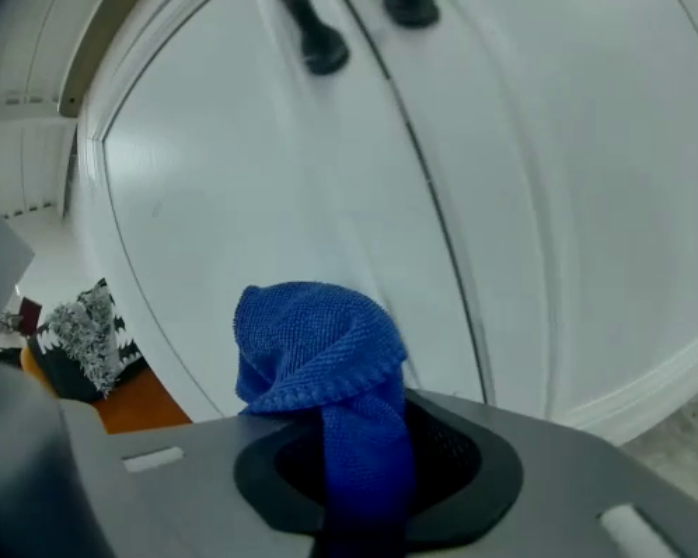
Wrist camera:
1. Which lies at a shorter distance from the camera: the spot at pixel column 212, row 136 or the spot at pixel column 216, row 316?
spot at pixel column 212, row 136
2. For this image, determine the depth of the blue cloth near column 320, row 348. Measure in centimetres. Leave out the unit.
8.0
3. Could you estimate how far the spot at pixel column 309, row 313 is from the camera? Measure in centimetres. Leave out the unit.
8.5
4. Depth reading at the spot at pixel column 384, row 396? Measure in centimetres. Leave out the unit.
7.7
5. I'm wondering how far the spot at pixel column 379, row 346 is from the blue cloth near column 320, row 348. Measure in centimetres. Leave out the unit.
2.3
